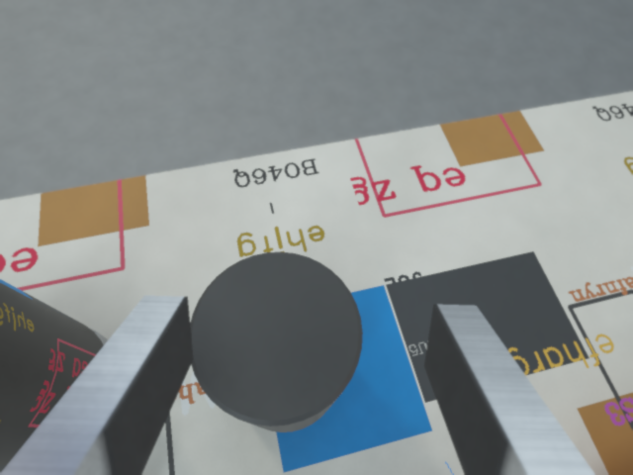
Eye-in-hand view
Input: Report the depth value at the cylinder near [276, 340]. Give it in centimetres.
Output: ~12.6 centimetres
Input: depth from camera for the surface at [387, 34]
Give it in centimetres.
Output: ~147.9 centimetres
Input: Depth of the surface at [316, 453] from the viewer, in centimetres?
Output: ~18.9 centimetres
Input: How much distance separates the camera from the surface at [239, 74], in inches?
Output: ~53.7 inches
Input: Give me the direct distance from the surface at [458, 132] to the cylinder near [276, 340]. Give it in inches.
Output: ~8.4 inches
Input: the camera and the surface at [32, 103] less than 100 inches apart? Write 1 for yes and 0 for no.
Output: 1
